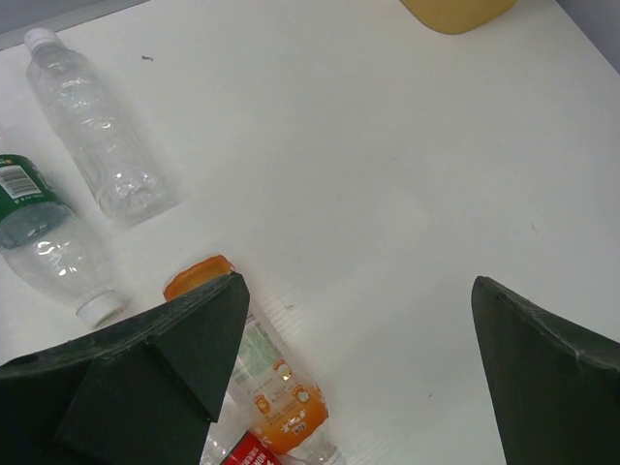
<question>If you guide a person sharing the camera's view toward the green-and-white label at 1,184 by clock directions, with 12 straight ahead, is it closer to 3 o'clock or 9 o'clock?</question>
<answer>9 o'clock</answer>
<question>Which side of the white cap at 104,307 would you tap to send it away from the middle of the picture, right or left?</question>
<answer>Right</answer>
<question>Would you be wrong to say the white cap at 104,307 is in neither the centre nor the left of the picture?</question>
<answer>Yes</answer>
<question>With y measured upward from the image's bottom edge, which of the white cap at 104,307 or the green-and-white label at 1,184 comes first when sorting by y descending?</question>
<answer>The green-and-white label</answer>
